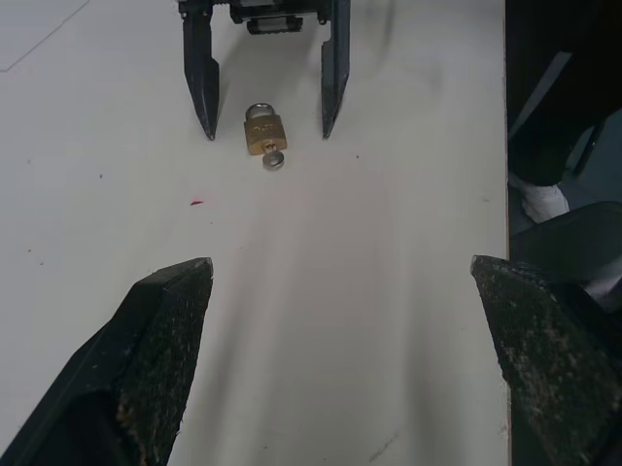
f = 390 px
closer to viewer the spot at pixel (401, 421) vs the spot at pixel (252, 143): spot at pixel (401, 421)
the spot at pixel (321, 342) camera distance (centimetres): 16
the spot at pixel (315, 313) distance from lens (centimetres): 17
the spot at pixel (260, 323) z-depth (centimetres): 17
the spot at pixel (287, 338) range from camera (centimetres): 16
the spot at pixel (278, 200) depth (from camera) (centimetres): 20
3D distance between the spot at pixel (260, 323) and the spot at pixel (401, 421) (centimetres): 7
